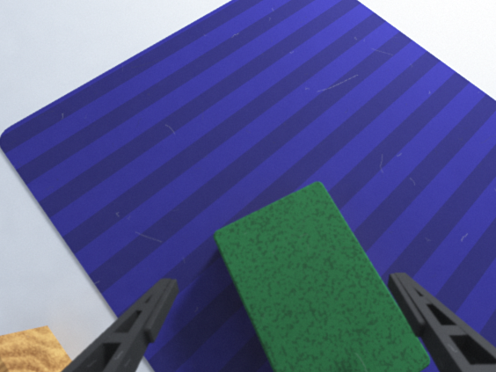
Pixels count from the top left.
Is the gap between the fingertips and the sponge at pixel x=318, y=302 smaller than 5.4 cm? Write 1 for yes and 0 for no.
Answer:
1
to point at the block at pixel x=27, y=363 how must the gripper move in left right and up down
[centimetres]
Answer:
10.7 cm to the left and 3.8 cm down, roughly.
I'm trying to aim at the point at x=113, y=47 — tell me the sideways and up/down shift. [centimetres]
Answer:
Jog 12.5 cm to the left and 9.7 cm up.
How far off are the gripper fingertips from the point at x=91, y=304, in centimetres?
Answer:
Around 10.9 cm, I'd say.
